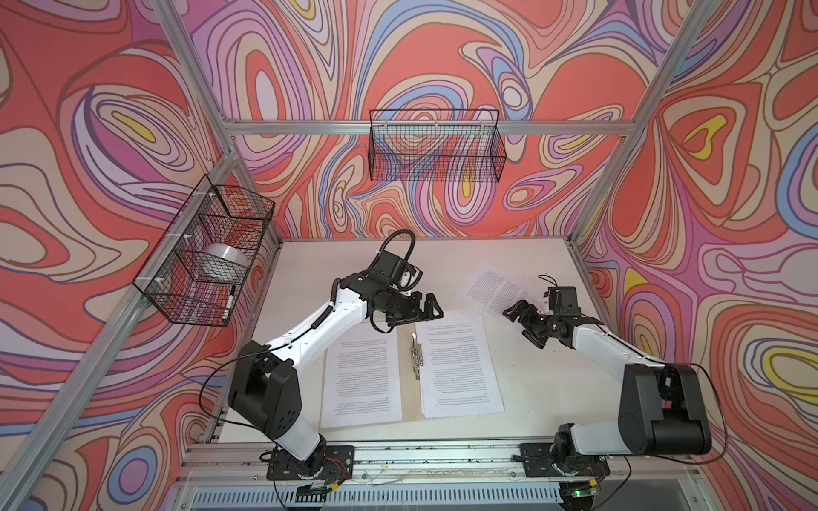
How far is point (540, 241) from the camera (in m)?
1.259
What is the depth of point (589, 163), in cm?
104.0
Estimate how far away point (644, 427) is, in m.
0.435
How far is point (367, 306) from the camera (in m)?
0.580
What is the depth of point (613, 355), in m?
0.537
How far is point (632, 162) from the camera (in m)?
0.962
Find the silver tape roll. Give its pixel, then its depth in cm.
(221, 262), 71.1 cm
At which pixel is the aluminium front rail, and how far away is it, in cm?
(529, 476), 73.2 cm
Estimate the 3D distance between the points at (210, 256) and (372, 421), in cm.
56.3
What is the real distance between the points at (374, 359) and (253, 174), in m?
0.726
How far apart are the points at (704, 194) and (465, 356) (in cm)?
70.1
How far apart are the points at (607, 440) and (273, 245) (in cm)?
120.5
